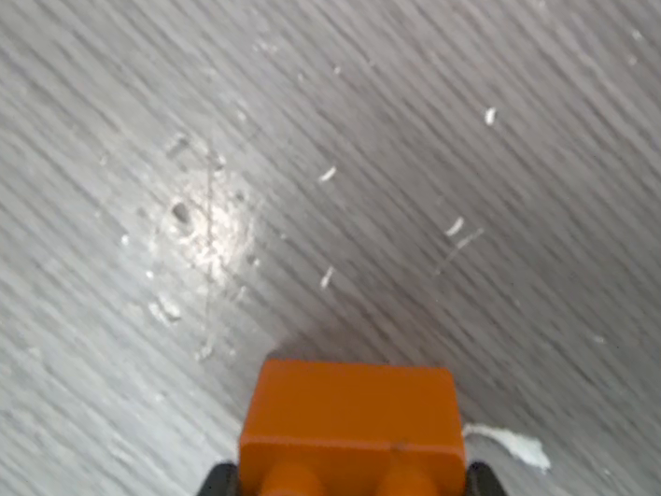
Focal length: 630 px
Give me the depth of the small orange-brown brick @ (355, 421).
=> 93mm, roughly.
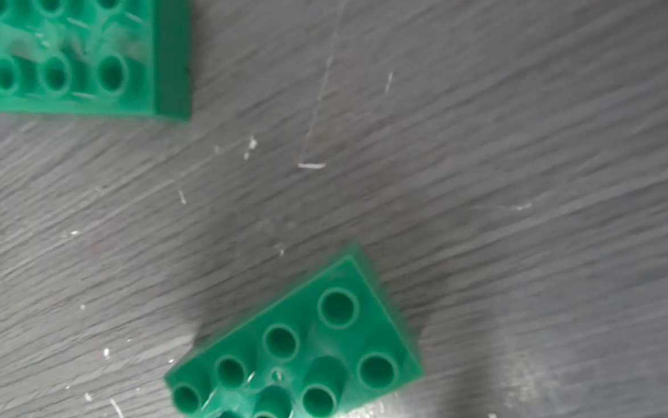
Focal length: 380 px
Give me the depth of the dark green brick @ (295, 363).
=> 92mm, roughly.
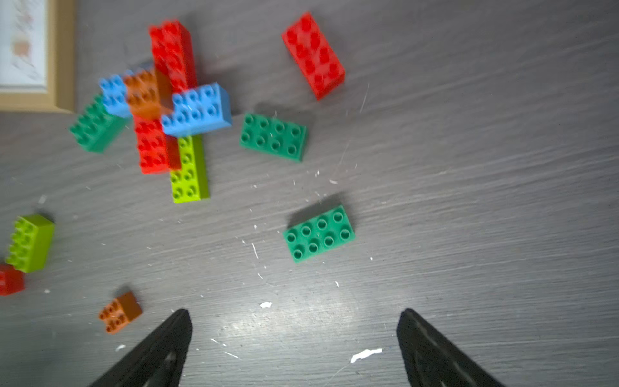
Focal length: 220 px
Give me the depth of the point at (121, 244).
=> 276mm, roughly.
